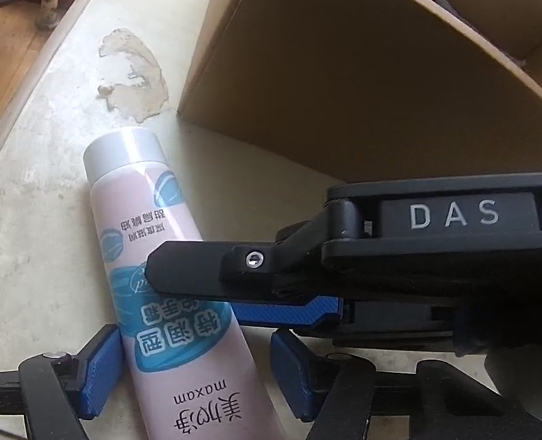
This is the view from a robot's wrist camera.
1. how far between the surface at 490,171 and the surface at 200,357
Straight line: 0.160 m.
2. Depth of the surface at 149,279 from the viewer?
That's 0.112 m.
3. What distance is the surface at 273,48 from the camera at?
I'd say 0.145 m.
